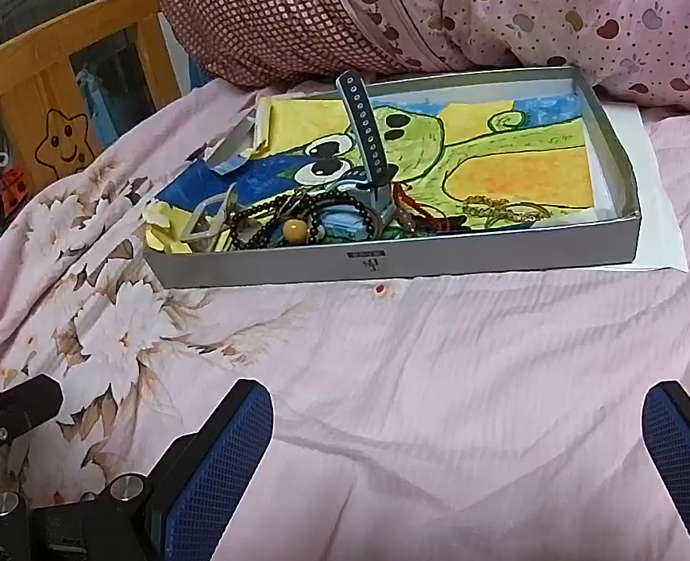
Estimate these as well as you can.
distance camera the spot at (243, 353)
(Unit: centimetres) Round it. The camera is 29 centimetres from the spot at (243, 353).
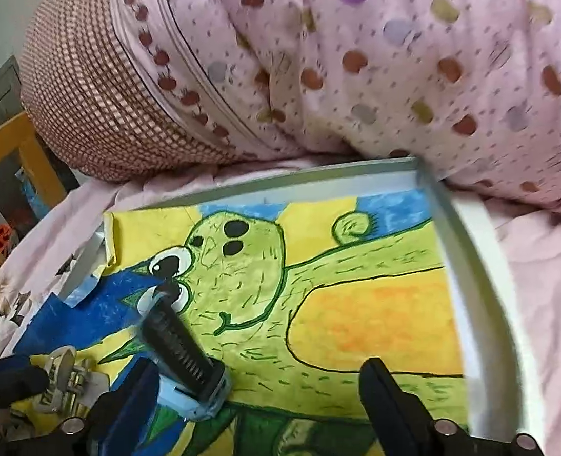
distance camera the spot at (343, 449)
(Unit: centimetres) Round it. The camera is 13 centimetres from the spot at (343, 449).
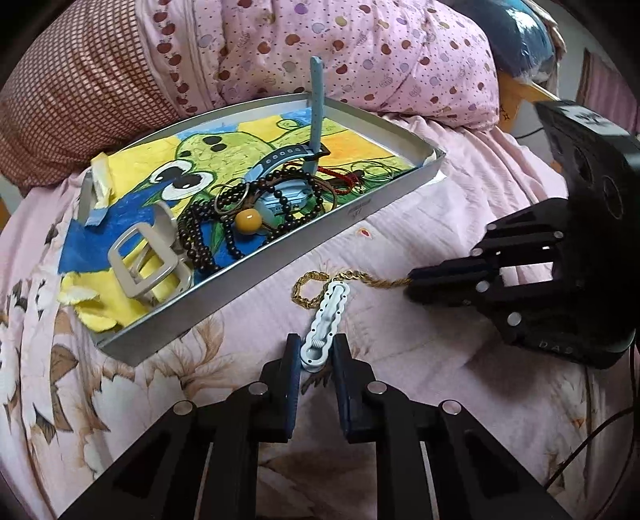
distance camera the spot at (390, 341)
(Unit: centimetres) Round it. The camera is 13 centimetres from the spot at (390, 341).
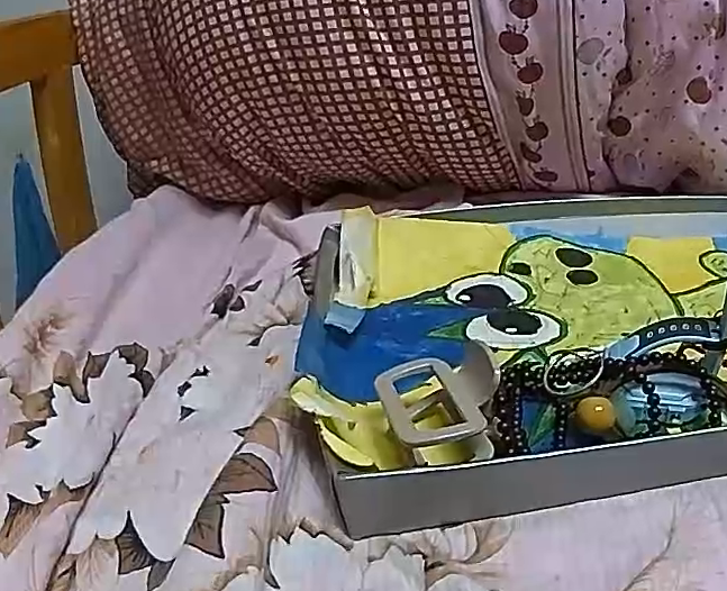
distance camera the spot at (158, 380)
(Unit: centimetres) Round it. The camera is 37 centimetres from the spot at (158, 380).
